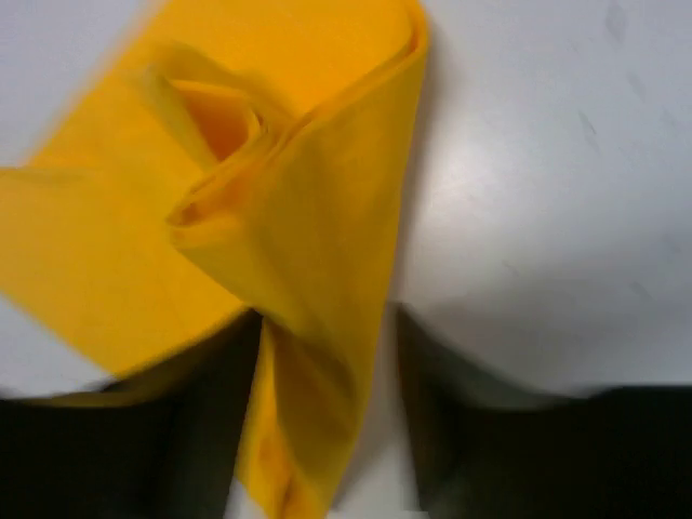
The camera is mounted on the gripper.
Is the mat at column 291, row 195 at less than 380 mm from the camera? yes
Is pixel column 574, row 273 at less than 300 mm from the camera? yes
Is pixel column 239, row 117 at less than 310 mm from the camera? yes
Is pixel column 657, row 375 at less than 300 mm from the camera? yes
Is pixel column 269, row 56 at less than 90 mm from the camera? no
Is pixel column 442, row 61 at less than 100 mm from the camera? no
